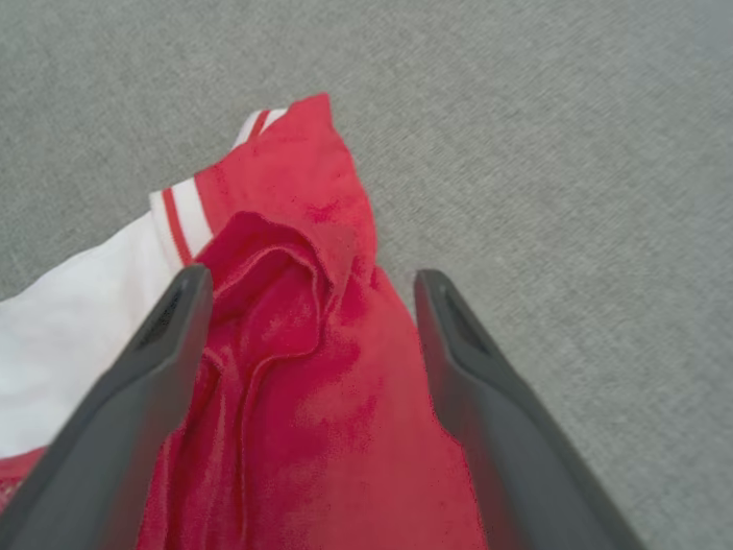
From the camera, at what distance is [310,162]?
16.9cm

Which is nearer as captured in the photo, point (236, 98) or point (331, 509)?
point (331, 509)

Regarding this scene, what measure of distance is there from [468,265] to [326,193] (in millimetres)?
49

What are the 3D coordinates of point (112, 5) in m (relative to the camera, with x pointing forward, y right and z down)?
(0.204, -0.111, -0.119)

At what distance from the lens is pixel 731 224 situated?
169 mm

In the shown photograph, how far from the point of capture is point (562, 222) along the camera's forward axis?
0.552 feet

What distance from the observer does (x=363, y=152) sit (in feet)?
0.581

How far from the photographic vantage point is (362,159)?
0.578 ft

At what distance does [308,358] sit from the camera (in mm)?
151

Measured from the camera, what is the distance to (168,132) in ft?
0.597

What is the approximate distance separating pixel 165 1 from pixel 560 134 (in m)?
0.168

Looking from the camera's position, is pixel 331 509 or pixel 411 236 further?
pixel 411 236

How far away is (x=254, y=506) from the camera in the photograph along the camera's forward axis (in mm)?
142

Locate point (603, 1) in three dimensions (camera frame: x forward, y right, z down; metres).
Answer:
(0.204, 0.092, -0.106)

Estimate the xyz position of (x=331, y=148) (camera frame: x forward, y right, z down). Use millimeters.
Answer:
(171, -12, -42)

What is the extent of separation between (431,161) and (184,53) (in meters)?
0.109

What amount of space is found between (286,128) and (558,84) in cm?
9.8

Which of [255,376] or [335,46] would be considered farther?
[335,46]

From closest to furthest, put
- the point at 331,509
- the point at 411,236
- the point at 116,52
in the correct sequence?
the point at 331,509, the point at 411,236, the point at 116,52

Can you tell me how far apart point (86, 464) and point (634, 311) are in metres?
0.147

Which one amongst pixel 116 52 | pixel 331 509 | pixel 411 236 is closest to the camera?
pixel 331 509

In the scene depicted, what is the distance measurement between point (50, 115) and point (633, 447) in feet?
0.741

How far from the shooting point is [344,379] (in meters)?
0.151
